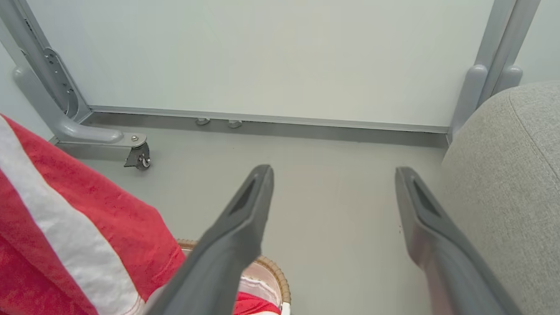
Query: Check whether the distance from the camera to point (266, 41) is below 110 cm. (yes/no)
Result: Yes
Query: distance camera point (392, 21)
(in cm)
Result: The depth is 58.1 cm.
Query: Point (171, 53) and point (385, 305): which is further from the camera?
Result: Point (171, 53) is farther.
